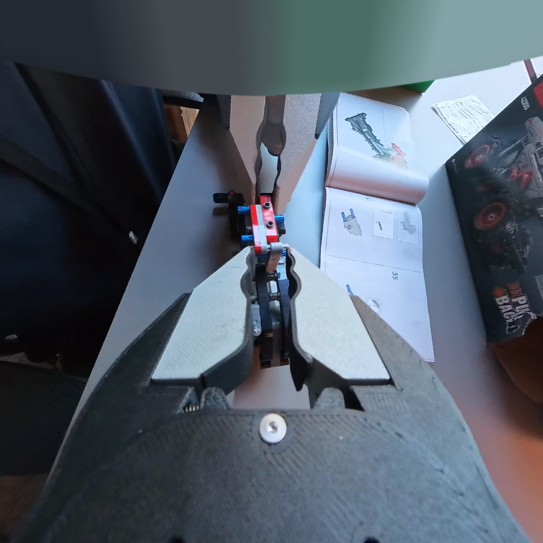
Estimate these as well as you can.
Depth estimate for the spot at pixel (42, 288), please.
The depth is 213 millimetres.
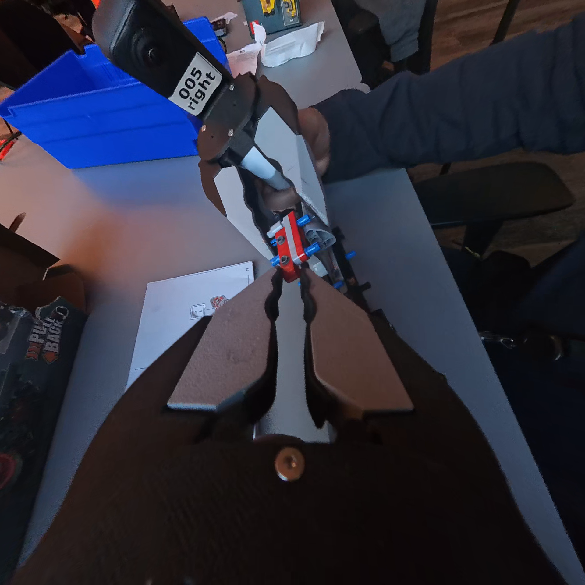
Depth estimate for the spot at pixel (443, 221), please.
The depth is 339 millimetres.
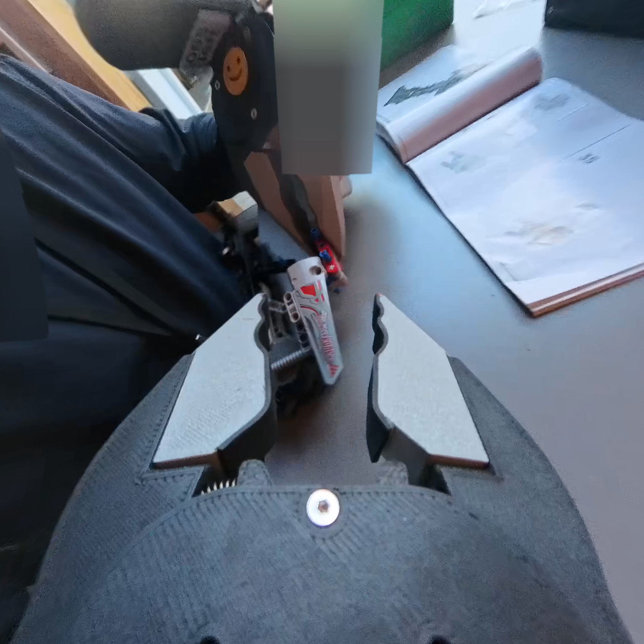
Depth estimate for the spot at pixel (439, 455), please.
The depth is 62 millimetres.
